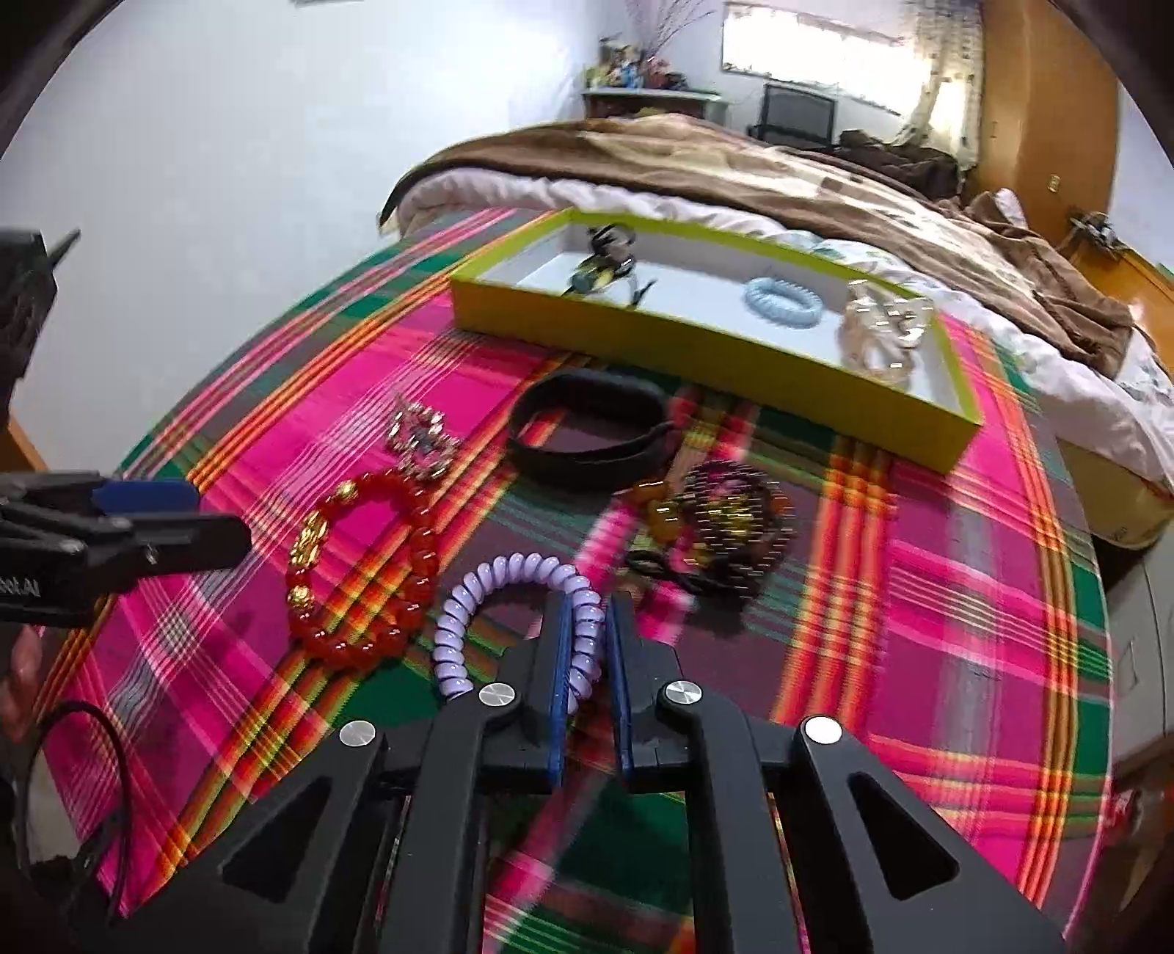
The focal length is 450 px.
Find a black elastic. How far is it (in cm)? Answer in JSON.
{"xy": [633, 402], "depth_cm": 17.9}
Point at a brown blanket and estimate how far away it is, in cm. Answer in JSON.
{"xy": [682, 157], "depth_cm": 78.6}
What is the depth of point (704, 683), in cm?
11.9
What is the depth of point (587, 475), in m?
0.158
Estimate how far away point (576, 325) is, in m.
0.208
